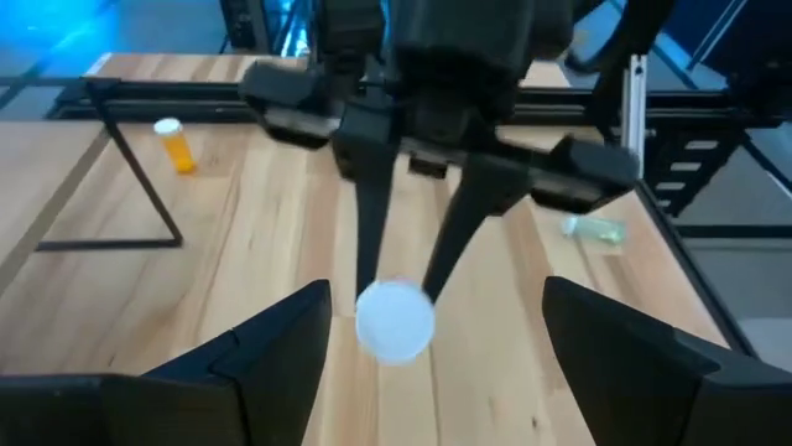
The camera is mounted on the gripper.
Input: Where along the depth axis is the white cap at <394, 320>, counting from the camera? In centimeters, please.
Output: 13.2 centimeters
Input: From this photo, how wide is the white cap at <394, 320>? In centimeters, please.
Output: 2.6 centimeters
